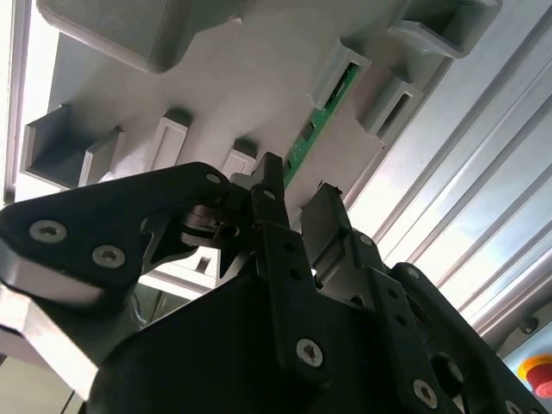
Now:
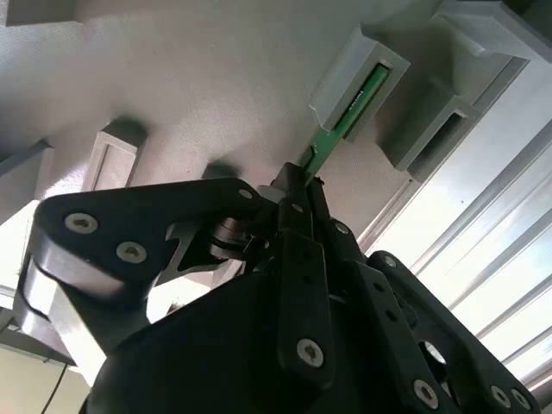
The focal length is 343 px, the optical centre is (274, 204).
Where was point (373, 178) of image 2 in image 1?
[355, 145]
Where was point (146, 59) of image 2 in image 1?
[193, 66]
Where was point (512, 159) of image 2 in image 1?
[456, 126]
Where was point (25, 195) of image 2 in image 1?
[105, 167]
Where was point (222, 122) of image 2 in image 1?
[246, 108]
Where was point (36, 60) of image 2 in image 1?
[117, 70]
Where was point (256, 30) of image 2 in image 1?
[269, 43]
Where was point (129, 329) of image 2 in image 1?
on the gripper
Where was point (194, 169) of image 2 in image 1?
[226, 144]
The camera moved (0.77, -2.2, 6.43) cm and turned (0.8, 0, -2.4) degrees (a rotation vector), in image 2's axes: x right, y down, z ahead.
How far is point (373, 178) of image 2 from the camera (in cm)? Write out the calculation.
In image 1: (355, 145)
Lens distortion: small
Corrected for the turn = (355, 145) rotated by (-0.8, 0, 2.4) degrees = (357, 153)
Shift in y = 153 − 178 = -25 px
Pixels from centre = 153 − 204 = -51 px
Depth = (focal length × move down − pixels from centre × move ahead) / shift = (343 × (-2.2) − (-51) × 6.43) / (-25) = (-754.6 − (-327.93)) / (-25) = -426.67 / (-25) = 17.1 cm
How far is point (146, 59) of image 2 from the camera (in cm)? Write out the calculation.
In image 1: (193, 66)
Lens distortion: small
Corrected for the turn = (193, 66) rotated by (-0.8, 0, 2.4) degrees = (199, 68)
Shift in x = 199 − 146 = 53 px
Pixels from centre = 199 − 274 = -75 px
Depth = (focal length × move right − pixels from centre × move ahead) / shift = (343 × 0.77 − (-75) × 6.43) / 53 = (264.11 − (-482.25)) / 53 = 746.36 / 53 = 14.1 cm
